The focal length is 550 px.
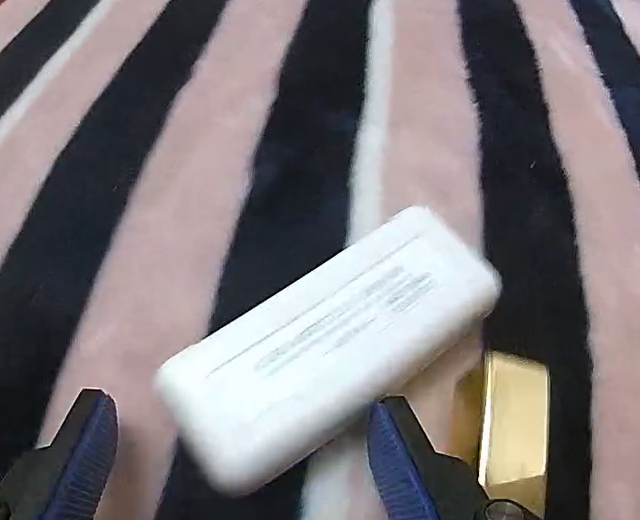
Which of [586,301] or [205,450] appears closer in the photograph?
[205,450]

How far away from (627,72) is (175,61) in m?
0.20

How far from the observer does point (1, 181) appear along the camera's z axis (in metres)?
0.16

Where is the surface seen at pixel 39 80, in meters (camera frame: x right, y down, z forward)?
(-0.113, -0.076, 0.196)

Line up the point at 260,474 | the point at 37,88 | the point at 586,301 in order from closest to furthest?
the point at 260,474 < the point at 586,301 < the point at 37,88

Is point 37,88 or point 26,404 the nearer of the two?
point 26,404

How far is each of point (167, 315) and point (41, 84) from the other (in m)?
0.13

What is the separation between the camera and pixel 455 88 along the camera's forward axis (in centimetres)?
19.6

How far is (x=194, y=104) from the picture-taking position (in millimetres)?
186

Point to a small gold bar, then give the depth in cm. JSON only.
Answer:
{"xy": [513, 416], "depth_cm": 11.3}

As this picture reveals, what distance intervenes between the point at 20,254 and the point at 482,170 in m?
0.15

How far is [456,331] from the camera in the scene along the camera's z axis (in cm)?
12.5

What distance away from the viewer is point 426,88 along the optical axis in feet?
0.64

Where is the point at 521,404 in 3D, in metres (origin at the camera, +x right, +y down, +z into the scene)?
(0.046, 0.032, 0.115)

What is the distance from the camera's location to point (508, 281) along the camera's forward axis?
0.15 meters

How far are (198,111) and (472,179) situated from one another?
9.6cm

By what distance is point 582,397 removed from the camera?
12.9 centimetres

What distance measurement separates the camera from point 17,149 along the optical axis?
17.2 centimetres
